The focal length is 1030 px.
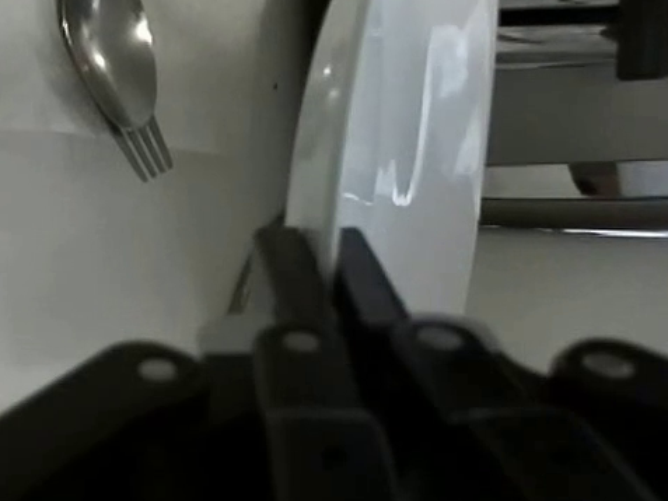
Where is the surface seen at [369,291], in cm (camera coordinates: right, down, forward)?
(0.5, 0.6, 15.1)

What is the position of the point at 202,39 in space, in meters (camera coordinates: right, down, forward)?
(-0.046, -0.074, 0.355)

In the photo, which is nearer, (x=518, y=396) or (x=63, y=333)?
(x=518, y=396)

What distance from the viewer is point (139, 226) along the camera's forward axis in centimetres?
34.2

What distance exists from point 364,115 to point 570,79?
197 mm

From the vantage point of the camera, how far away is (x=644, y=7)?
1.101ft

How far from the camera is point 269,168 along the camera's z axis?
39.9 centimetres

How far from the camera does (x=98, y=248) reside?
1.071 ft

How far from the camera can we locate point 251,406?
0.119 metres

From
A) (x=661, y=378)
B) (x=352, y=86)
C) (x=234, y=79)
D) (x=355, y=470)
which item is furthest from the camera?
(x=234, y=79)

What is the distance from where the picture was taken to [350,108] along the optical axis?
172 millimetres

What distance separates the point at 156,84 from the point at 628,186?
0.158 m

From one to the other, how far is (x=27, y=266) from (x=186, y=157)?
79mm

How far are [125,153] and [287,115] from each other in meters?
0.092

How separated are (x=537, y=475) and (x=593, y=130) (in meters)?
0.273

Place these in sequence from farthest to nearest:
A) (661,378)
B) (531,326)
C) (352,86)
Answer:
(531,326) → (352,86) → (661,378)

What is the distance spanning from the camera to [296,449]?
0.101 m

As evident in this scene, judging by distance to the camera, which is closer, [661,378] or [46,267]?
[661,378]

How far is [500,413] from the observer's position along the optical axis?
0.111 metres

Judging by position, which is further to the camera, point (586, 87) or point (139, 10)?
point (586, 87)

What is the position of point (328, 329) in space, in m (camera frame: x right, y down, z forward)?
(-0.001, 0.010, 0.136)

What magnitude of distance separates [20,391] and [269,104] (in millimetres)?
150

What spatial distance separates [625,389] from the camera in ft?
0.414
